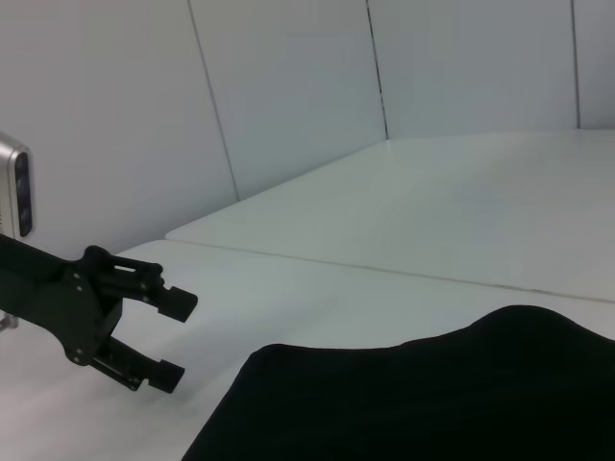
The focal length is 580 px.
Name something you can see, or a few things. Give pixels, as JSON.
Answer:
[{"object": "shirt", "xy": [432, 394]}]

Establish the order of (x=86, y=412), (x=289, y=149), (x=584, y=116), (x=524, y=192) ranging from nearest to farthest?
(x=86, y=412)
(x=524, y=192)
(x=584, y=116)
(x=289, y=149)

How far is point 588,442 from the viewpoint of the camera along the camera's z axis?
292 mm

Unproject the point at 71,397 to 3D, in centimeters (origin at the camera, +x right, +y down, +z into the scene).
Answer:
(-19.4, 13.2, 47.2)

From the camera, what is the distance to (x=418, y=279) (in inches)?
21.46

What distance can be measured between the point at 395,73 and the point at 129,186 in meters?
0.58

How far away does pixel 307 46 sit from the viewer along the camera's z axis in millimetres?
1085

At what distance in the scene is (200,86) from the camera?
3.139 feet

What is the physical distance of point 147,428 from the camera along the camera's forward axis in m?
0.41

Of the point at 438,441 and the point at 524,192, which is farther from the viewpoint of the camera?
the point at 524,192

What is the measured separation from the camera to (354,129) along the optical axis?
3.912 feet

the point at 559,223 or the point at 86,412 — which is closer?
the point at 86,412

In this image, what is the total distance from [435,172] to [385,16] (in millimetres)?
387

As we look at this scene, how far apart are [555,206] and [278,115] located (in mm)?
564

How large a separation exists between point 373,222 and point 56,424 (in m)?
0.44

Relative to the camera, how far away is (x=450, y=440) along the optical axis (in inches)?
12.17

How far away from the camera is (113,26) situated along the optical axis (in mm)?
854

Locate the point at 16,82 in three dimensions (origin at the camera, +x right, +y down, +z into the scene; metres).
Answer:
(-0.395, -0.201, 0.784)
